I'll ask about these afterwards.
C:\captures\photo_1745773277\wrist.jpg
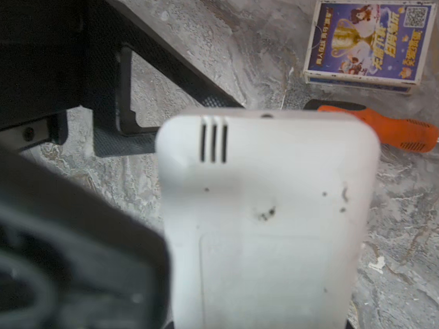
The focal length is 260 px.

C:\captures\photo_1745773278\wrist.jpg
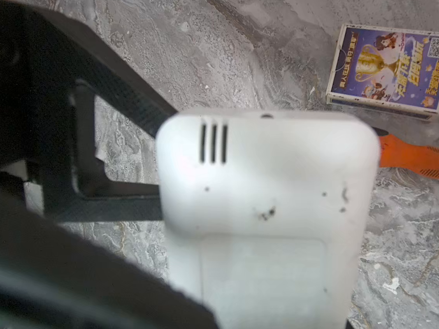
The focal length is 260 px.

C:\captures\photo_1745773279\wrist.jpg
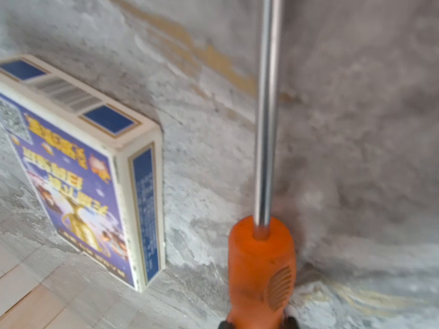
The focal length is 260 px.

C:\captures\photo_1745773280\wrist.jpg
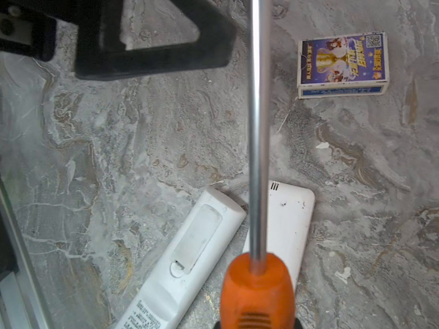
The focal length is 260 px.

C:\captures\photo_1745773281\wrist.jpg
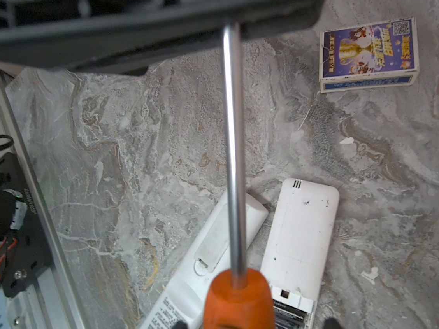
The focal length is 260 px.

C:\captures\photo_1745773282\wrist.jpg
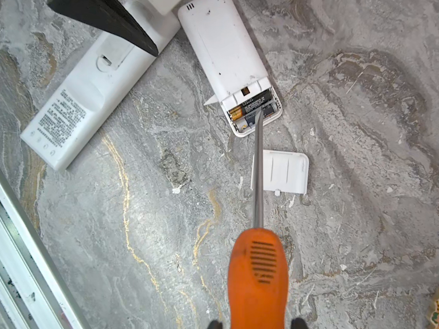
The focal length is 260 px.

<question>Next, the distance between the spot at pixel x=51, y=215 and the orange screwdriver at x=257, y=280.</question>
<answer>roughly 0.273 meters</answer>
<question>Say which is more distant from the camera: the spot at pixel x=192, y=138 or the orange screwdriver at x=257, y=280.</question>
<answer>The spot at pixel x=192, y=138 is more distant.</answer>
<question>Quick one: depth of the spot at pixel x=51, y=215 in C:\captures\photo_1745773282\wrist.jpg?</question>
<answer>Roughly 0.288 meters.</answer>
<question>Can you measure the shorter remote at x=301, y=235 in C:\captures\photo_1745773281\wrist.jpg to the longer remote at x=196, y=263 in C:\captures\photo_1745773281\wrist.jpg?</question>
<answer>Around 0.102 meters, point to point.</answer>
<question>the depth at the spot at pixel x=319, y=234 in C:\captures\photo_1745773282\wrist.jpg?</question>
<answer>Approximately 0.248 meters.</answer>
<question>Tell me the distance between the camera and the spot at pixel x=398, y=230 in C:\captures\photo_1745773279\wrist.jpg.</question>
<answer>The spot at pixel x=398, y=230 in C:\captures\photo_1745773279\wrist.jpg sits about 0.059 meters away.</answer>
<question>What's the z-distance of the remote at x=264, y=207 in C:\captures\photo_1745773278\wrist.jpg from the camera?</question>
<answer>Its depth is about 0.061 meters.</answer>
